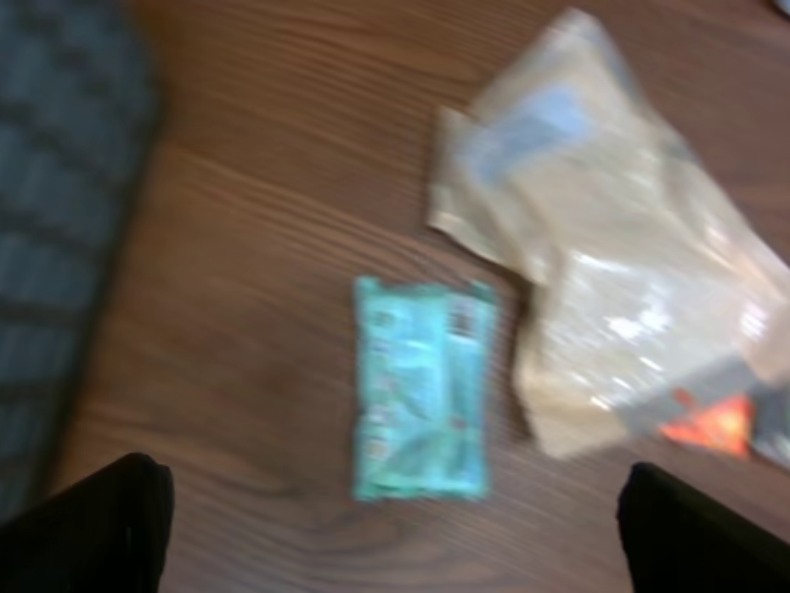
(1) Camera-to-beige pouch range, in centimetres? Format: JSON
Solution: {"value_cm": 27.0}
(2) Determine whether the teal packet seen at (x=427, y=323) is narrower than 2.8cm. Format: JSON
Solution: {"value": false}
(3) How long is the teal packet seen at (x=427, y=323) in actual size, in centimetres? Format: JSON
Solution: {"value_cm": 11.7}
